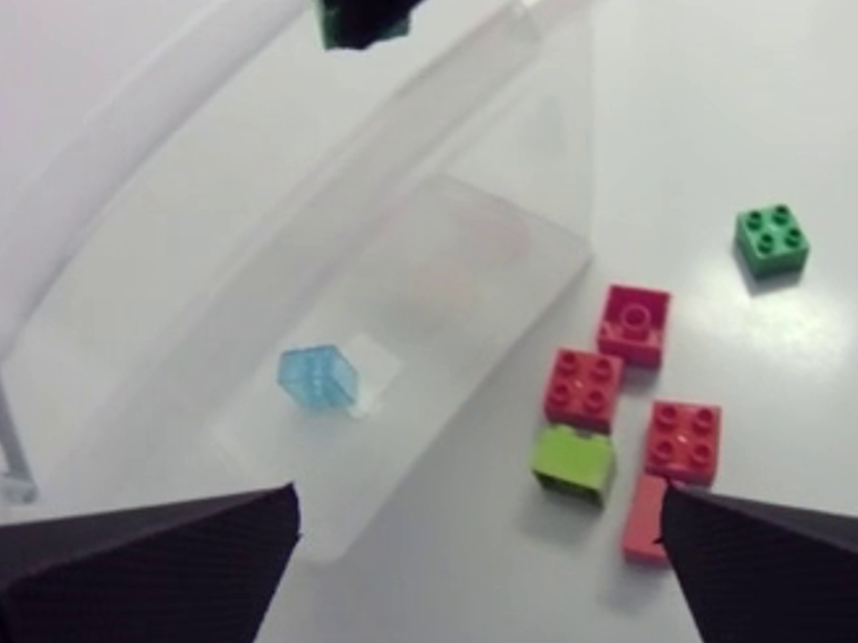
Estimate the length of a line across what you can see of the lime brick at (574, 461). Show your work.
Physical size ~ 3.4 cm
Edges: (535, 452), (614, 472)
Apparent size = sqrt((614 - 535)**2 + (472 - 452)**2) = 81 px
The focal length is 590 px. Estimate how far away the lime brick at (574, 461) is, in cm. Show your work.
Depth = focal length * physical size / apparent size = 590 * 3.4 / 81 = 24.8 cm
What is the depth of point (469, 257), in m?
0.23
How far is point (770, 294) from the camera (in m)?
0.28
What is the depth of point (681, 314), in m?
0.29
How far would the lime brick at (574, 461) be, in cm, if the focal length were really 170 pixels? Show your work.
Depth = focal length * physical size / apparent size = 170 * 3.4 / 81 = 7.1 cm
